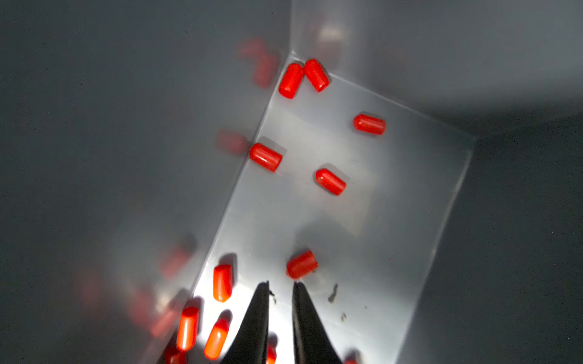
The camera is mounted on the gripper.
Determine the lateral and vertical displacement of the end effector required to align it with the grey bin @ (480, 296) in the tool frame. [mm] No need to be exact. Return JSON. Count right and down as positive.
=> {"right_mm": 94, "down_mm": 2}
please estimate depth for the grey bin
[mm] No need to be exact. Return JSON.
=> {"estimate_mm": 97}
